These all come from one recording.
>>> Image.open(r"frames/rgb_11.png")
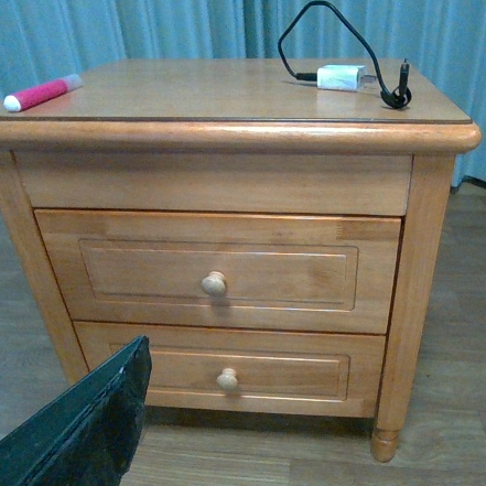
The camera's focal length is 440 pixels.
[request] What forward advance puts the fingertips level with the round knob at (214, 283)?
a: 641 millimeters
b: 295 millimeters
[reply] b
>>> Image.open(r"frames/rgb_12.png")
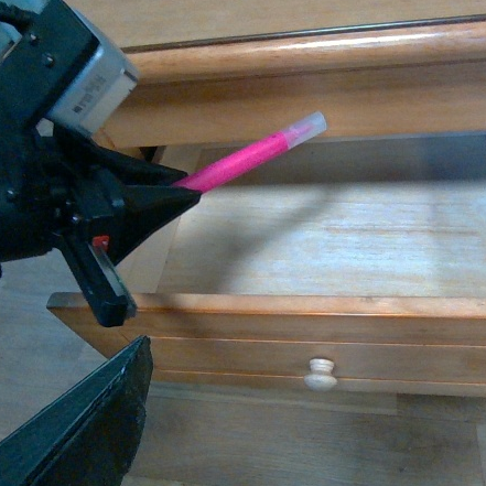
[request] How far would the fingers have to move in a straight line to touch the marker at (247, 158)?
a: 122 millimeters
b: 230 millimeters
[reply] b
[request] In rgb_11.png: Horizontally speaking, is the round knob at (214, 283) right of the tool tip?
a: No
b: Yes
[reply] a
